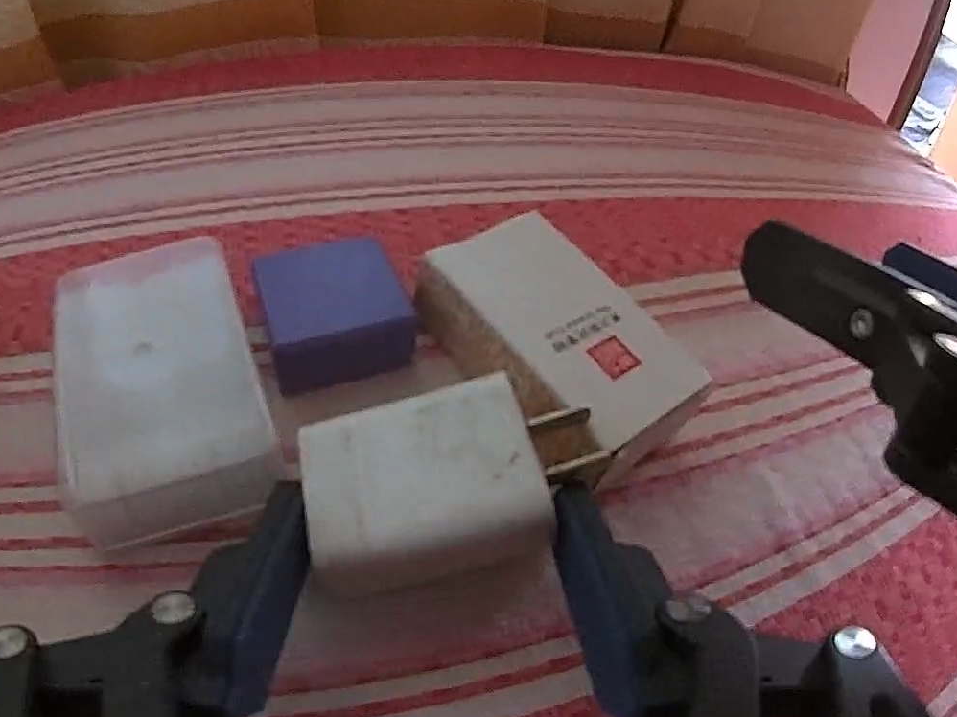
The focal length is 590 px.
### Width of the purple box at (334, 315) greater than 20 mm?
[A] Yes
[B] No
A

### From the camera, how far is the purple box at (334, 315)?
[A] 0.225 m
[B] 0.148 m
B

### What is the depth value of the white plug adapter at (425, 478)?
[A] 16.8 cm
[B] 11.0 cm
B

